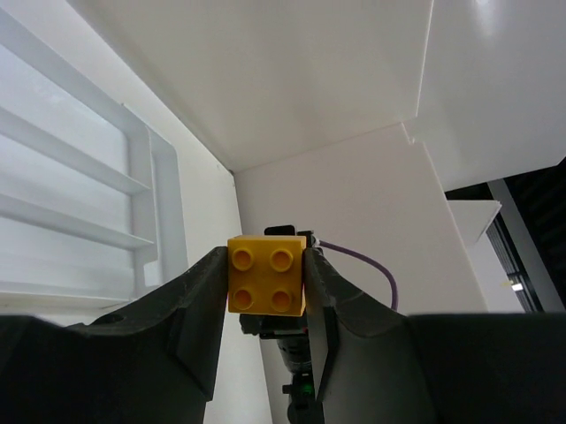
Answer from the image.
nearer to lens (the spot at x=318, y=200 / the spot at x=313, y=269): The spot at x=313, y=269.
additional distance the spot at x=335, y=238 beyond the spot at x=76, y=57: 18.3 in.
the spot at x=407, y=69 camera depth: 30.5 in.
depth at the spot at x=363, y=153: 38.1 in.
the spot at x=258, y=79 z-depth: 28.3 in.
the spot at x=407, y=69 → the spot at x=76, y=57 length: 25.6 in.
spatial distance the spot at x=258, y=79 to the spot at x=363, y=153: 15.2 in.
